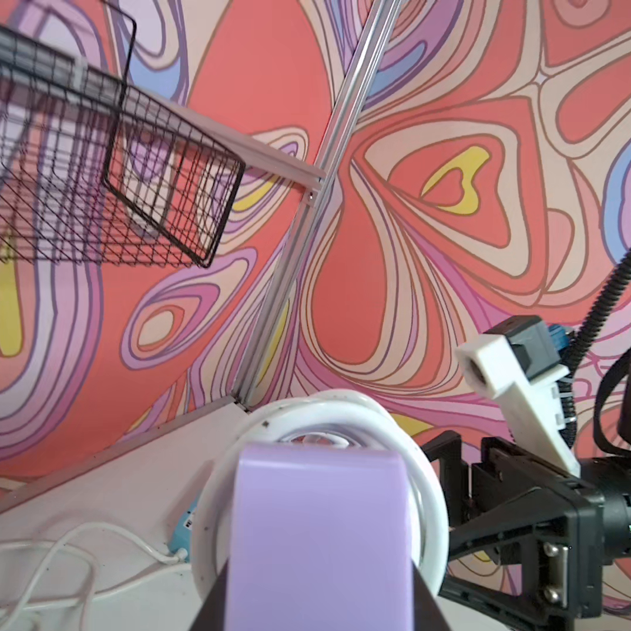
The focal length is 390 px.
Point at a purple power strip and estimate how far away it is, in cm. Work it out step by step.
Pixel: (319, 627)
Endpoints: (228, 574), (412, 574)
Span in pixels = 412 − 228 = 184 px
Actual span ≈ 3.4 cm
Depth = focal length × actual span / span in pixels = 390 × 3.4 / 184 = 7.2 cm
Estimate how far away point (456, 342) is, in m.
0.65
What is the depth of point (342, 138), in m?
0.68
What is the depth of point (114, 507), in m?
0.53
